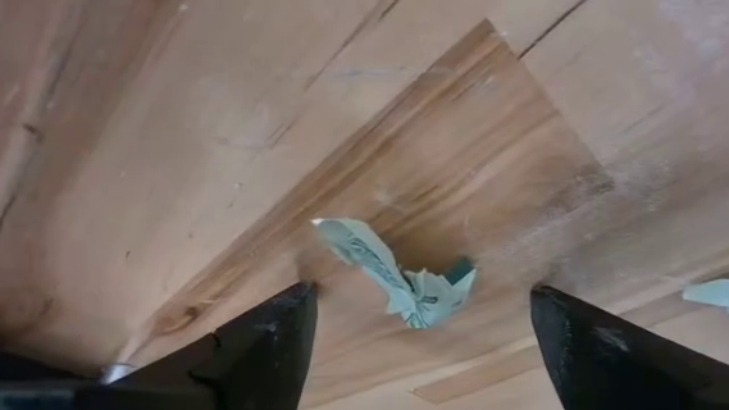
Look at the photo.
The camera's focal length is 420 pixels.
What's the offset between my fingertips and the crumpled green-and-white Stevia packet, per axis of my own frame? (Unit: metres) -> 0.009 meters left, 0.012 meters up, 0.007 meters back
